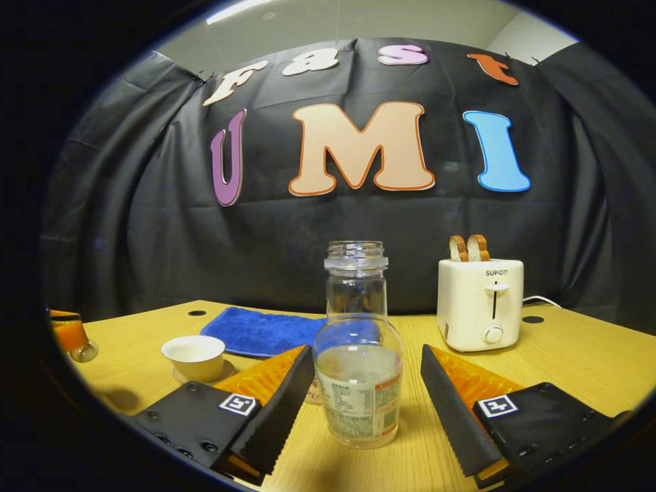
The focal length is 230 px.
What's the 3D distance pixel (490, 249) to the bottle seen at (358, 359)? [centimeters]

50.9

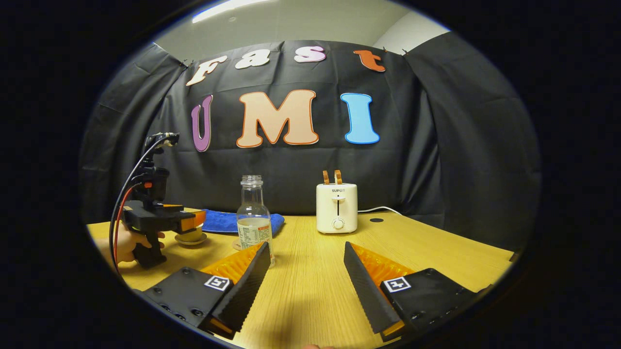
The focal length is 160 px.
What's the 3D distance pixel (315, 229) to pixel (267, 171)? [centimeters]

35.5

